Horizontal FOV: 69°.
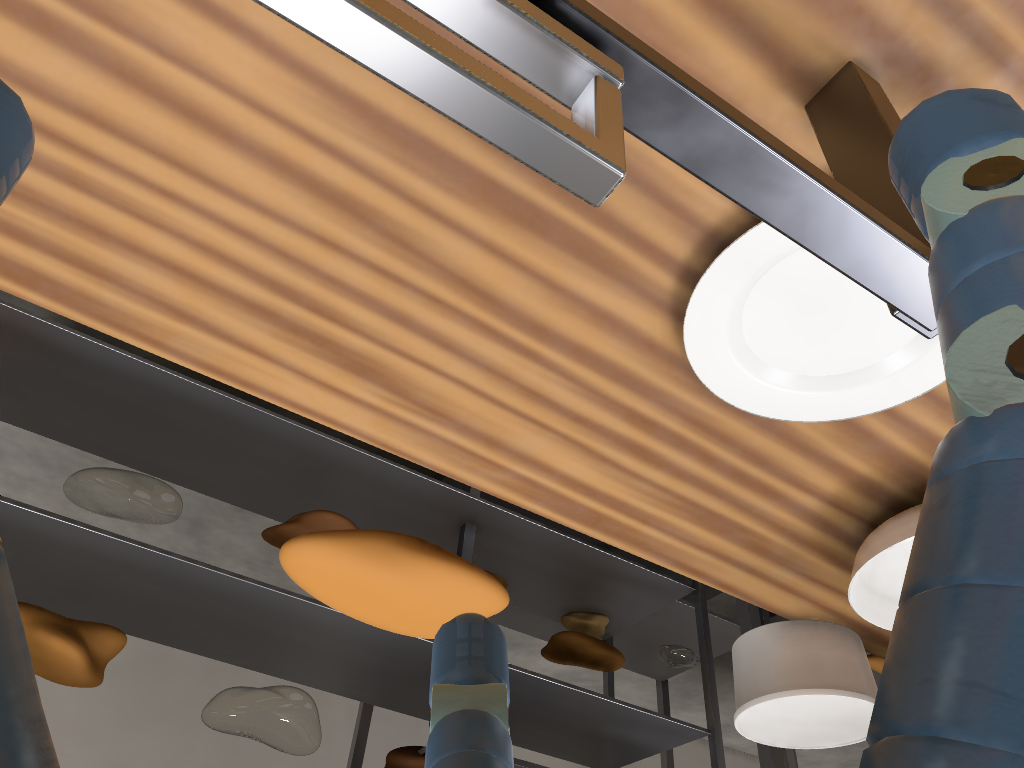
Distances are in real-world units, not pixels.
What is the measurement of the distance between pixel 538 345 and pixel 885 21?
367 mm

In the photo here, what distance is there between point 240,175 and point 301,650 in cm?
123.5

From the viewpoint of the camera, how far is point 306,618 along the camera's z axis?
1.454 meters

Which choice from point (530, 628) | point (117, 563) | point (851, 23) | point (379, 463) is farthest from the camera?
point (530, 628)

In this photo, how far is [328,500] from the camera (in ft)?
5.956

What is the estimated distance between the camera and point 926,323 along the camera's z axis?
1.188ft

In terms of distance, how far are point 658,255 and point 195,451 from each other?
55.25 inches

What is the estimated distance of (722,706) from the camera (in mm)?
3449

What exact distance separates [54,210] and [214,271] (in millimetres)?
134

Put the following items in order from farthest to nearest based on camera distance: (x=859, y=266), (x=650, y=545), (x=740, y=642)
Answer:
(x=740, y=642), (x=650, y=545), (x=859, y=266)

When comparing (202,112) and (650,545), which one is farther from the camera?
(650,545)

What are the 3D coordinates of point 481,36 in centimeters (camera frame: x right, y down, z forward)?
(-1.0, -11.9, 25.6)

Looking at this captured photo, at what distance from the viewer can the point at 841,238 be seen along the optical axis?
33.1cm

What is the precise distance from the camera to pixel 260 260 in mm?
652

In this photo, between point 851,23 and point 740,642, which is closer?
point 851,23

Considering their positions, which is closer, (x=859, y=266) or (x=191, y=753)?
(x=859, y=266)

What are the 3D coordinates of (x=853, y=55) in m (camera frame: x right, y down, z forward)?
(0.225, -0.216, 0.492)

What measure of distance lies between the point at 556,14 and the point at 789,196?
0.124m

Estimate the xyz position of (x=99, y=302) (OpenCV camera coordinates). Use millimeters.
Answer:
(-388, -77, 702)

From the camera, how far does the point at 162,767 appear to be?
2.470 metres

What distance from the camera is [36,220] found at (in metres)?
0.638

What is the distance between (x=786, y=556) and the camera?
3.068 ft

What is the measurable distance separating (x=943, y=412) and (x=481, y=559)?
140.3 cm
